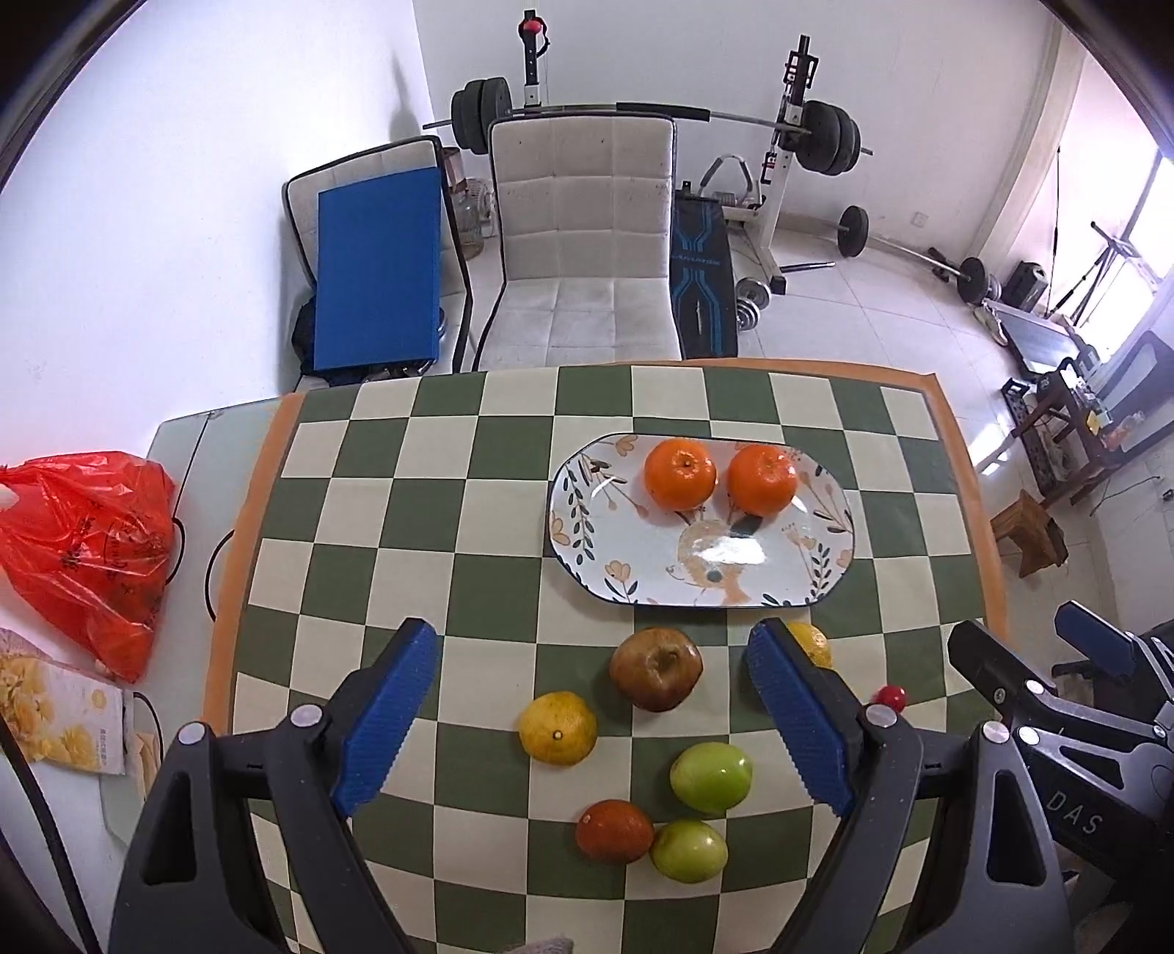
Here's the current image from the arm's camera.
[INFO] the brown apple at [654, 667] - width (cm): 6.1
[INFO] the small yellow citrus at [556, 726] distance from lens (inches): 11.1
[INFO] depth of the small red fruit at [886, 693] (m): 0.310
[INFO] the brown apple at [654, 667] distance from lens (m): 0.299
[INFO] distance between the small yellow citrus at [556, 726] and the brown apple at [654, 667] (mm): 80
